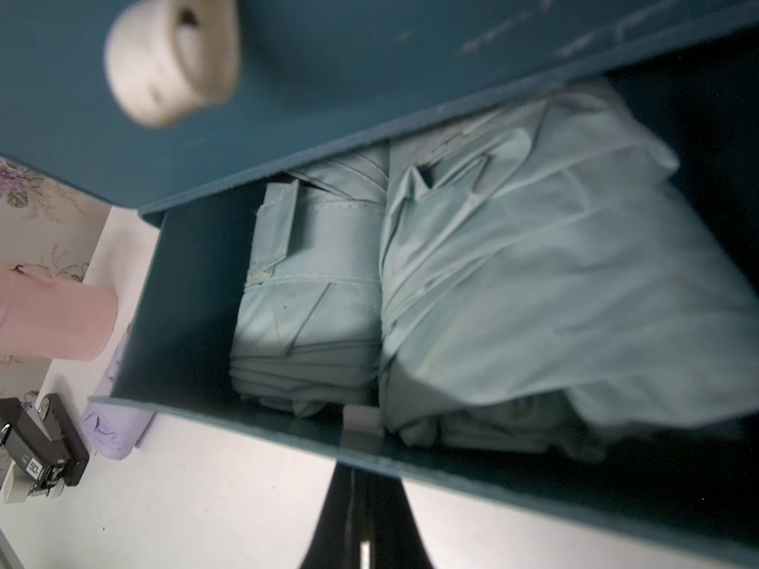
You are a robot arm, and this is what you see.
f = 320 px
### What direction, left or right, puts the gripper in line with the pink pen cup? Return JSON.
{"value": "left"}

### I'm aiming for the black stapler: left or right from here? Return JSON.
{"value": "left"}

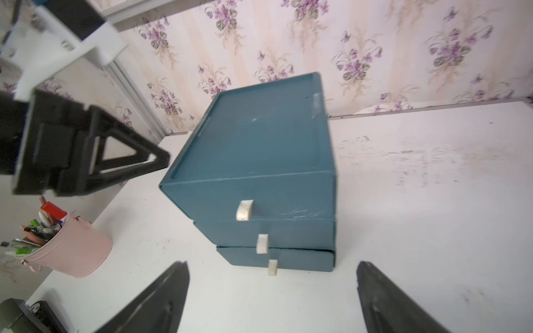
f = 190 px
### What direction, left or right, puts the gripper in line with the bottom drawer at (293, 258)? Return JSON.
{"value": "right"}

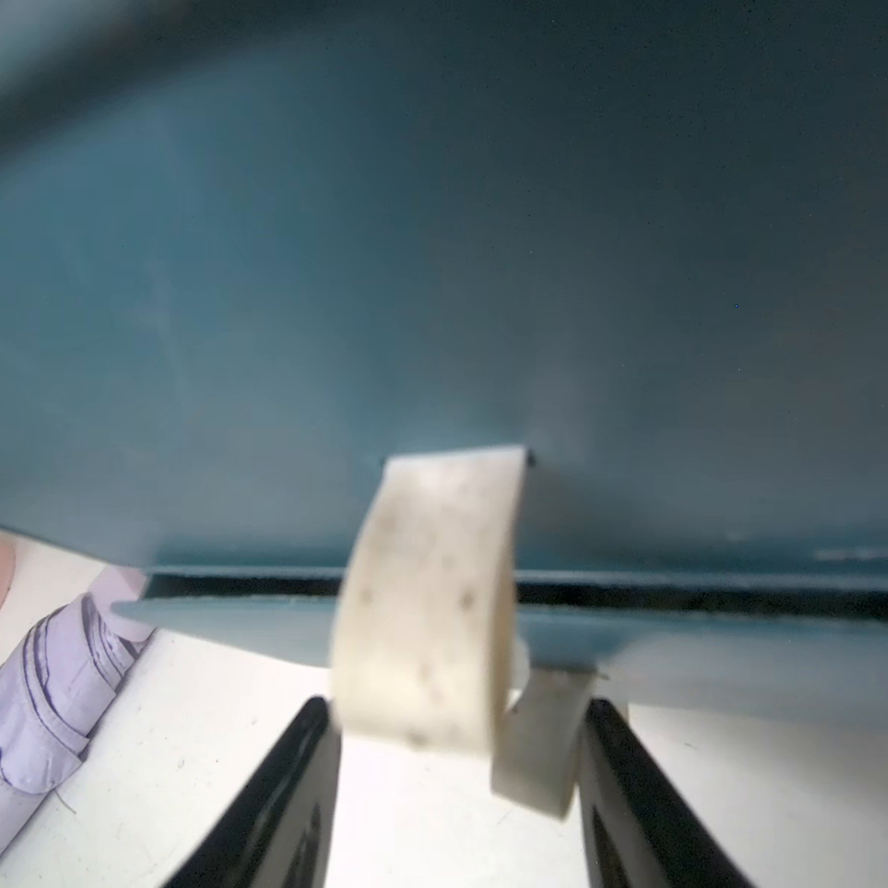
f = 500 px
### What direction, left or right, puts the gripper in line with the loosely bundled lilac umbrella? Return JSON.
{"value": "left"}

